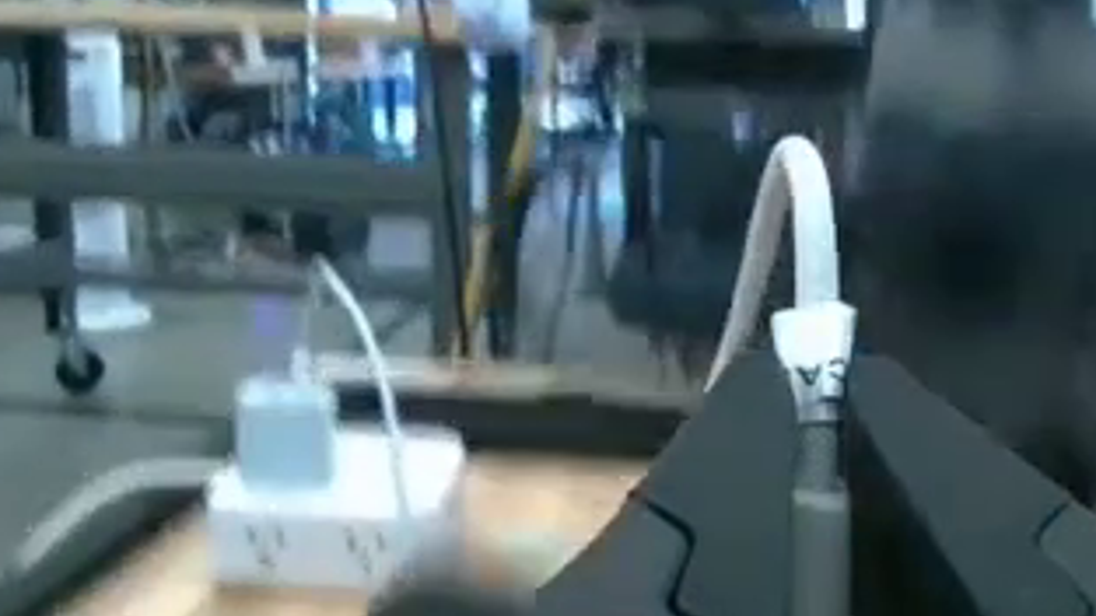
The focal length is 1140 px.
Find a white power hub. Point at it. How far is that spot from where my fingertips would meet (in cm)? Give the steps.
Where the fingertips would meet: pixel (818, 418), depth ≈ 11.0 cm
White power hub: pixel (302, 537), depth ≈ 49.7 cm
Forward = object depth − fingertip depth = 49.7 − 11.0 = 38.7 cm
Right of the fingertips ≈ -19.0 cm
Down from the fingertips ≈ 12.0 cm
Straight-line distance = √(forward² + right² + down²) = √(38.7² + (-19.0)² + 12.0²) = 44.8 cm
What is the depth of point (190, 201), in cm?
232.0
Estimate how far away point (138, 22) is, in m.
2.268
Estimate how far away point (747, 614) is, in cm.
6.0
